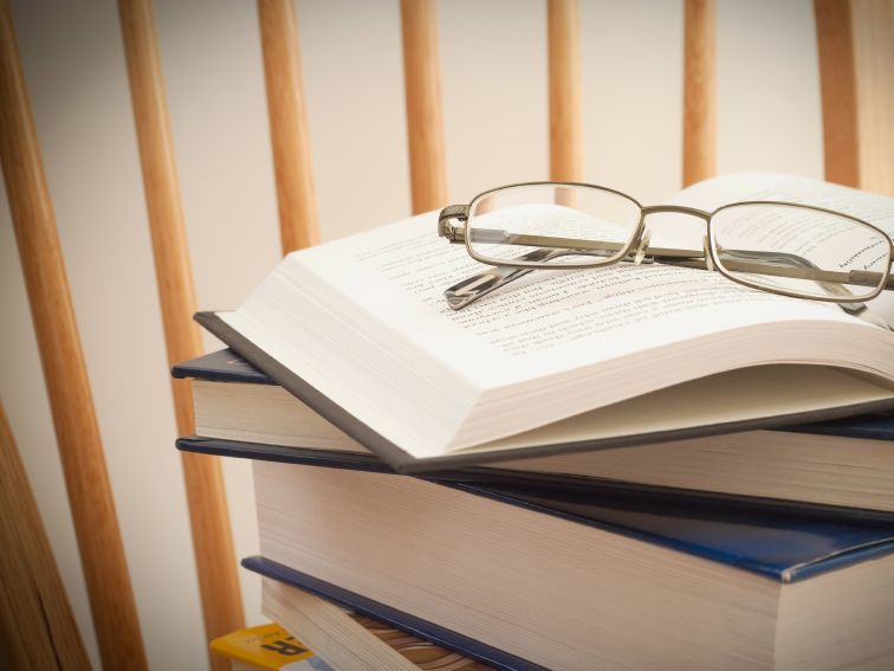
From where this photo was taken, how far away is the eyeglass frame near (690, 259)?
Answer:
It's about 35.4 cm away.
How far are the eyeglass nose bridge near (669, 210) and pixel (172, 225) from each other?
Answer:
~19.1 cm
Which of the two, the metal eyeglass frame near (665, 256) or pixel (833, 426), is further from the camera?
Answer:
The metal eyeglass frame near (665, 256) lies farther out.
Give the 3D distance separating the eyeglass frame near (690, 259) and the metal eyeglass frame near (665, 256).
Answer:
approx 0.7 cm
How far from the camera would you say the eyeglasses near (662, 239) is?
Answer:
Estimated at 38.6 cm.
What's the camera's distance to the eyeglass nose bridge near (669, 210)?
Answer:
Around 36.2 cm.
